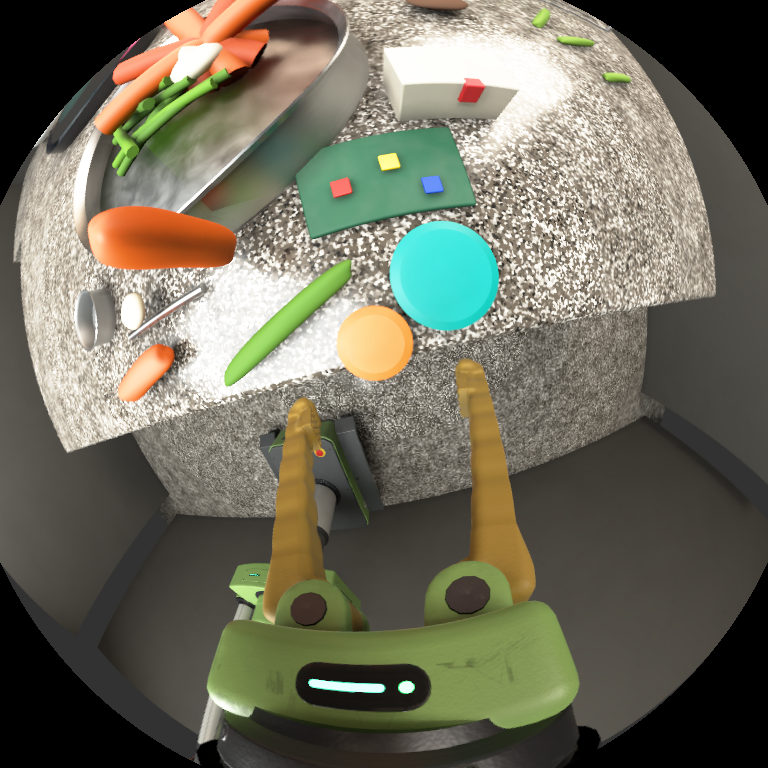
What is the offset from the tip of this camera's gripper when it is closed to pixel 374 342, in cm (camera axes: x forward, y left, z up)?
(11.8, 1.2, 5.5)

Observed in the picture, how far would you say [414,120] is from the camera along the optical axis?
7.74 inches

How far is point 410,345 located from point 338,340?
0.277 ft

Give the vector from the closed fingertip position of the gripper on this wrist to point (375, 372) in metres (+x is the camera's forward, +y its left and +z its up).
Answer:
(0.131, 0.011, 0.021)

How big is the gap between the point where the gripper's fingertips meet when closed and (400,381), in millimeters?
1001

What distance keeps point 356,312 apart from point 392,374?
85mm

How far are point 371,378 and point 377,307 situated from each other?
0.280 feet

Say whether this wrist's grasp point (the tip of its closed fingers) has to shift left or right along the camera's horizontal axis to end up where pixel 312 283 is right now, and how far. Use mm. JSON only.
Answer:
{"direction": "left", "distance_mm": 74}

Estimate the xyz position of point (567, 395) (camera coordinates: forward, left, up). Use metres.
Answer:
(1.208, -1.058, -0.066)

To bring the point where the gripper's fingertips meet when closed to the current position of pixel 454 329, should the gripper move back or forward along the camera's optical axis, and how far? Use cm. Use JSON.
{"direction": "forward", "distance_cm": 11.3}

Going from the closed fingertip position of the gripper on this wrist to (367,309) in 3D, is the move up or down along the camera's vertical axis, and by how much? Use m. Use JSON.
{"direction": "up", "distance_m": 0.091}

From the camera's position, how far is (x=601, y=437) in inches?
52.34

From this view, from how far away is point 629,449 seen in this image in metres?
1.113

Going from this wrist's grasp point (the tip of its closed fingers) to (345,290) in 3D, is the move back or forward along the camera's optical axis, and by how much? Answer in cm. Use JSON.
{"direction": "forward", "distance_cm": 10.7}

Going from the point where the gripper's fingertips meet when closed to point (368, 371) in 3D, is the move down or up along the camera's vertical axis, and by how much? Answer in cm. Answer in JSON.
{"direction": "up", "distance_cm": 2.2}

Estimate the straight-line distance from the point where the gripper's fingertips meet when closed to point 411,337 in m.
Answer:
0.137

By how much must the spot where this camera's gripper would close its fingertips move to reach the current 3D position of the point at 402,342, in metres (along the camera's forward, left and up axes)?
(0.118, -0.020, 0.055)

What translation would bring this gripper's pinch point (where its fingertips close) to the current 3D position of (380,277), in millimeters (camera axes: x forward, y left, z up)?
(102, 5, 129)

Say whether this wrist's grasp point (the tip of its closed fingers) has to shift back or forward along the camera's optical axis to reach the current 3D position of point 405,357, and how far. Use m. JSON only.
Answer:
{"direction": "forward", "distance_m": 0.126}

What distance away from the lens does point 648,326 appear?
1027mm
